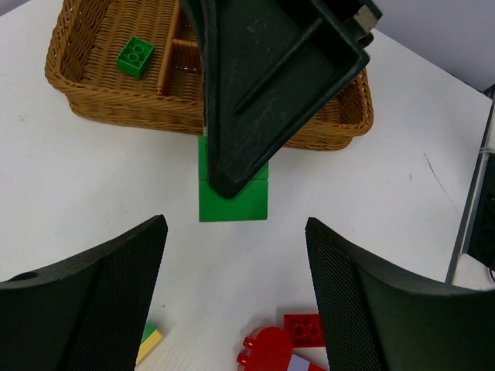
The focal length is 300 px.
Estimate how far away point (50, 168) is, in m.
0.340
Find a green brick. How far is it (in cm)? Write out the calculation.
Pixel: (248, 205)
Endpoints: (199, 201), (268, 200)
Size in pixels = √((268 - 199)² + (201 - 200)²) = 69 px
Physical size ≈ 3.0 cm
Depth = focal length × physical size / size in pixels = 300 × 3.0 / 69 = 13.0 cm
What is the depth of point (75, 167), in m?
0.346
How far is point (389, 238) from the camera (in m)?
0.393
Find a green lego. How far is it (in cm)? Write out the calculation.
Pixel: (134, 57)
Endpoints: (121, 50), (148, 63)
Size in pixels = √((148 - 121)² + (63 - 50)²) = 30 px
Physical size ≈ 3.8 cm
Depth = focal length × physical size / size in pixels = 300 × 3.8 / 30 = 38.0 cm
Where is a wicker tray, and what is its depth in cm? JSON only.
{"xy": [93, 28], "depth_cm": 40.8}
